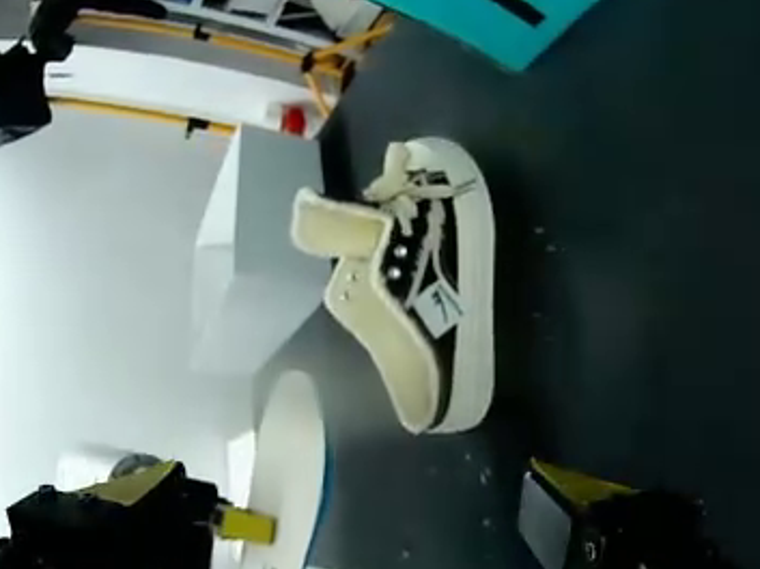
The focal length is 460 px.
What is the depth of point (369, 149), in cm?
57.0
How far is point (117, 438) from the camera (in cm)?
148.8
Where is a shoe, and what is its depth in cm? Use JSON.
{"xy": [410, 289], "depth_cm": 32.8}
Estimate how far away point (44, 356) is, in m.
1.444
